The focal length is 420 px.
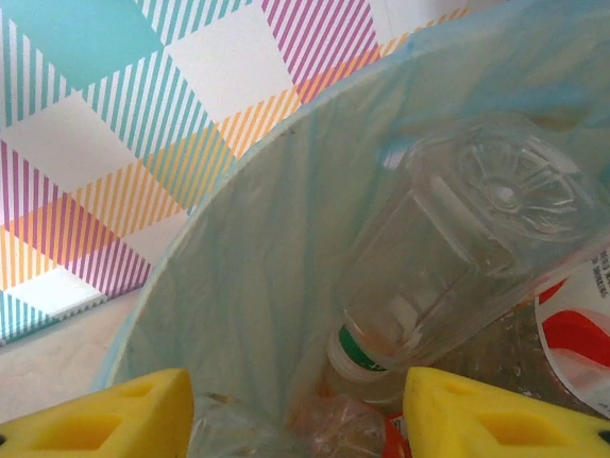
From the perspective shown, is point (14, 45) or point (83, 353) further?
point (83, 353)

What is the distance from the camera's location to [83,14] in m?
0.312

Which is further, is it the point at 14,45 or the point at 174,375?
the point at 14,45

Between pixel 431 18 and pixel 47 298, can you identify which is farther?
pixel 47 298

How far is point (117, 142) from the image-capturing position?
0.402 metres

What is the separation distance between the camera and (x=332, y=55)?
0.393 metres

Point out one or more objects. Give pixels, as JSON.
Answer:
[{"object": "teal bag", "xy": [265, 253]}]

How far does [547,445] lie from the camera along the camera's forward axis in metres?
0.066

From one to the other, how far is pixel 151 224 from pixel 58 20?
23.9cm

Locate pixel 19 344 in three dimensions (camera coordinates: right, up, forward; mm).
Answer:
(-402, -163, 568)

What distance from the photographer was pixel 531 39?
16.0cm

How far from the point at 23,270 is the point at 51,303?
3.01 inches

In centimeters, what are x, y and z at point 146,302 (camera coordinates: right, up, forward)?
(-6.0, -2.8, 15.6)

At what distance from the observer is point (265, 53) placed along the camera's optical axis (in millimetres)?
374

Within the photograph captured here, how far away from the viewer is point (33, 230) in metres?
0.454

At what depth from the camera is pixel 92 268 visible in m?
0.524

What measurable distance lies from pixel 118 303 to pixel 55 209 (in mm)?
165

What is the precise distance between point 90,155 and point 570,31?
396 millimetres
